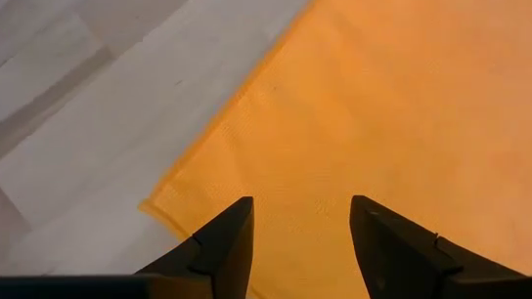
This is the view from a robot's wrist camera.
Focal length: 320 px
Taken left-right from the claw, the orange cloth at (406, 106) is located 3 inches right.
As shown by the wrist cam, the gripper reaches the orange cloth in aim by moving up.
